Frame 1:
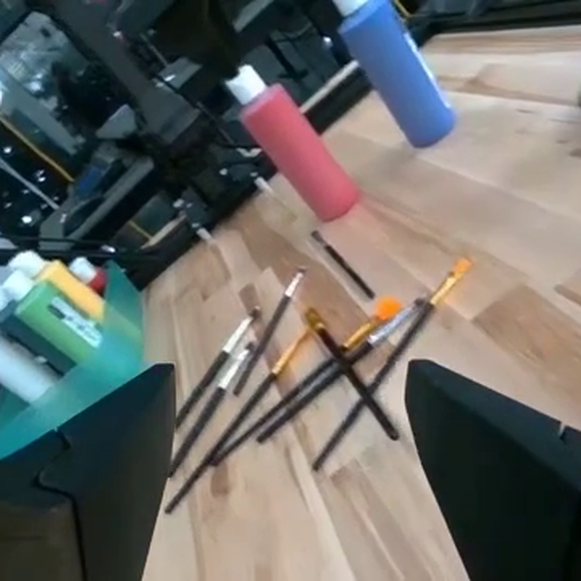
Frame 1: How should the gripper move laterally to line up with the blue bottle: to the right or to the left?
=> right
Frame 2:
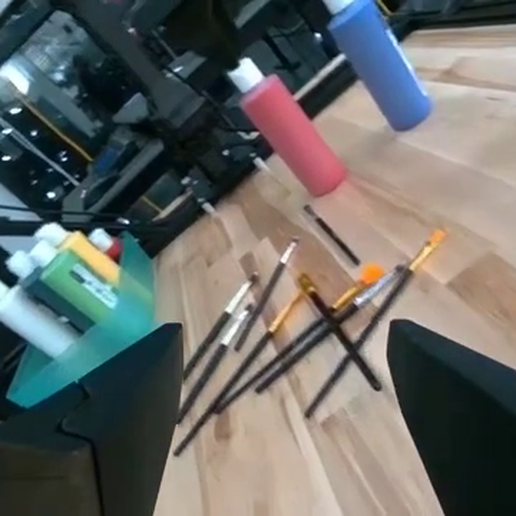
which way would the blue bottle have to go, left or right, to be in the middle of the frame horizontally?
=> left
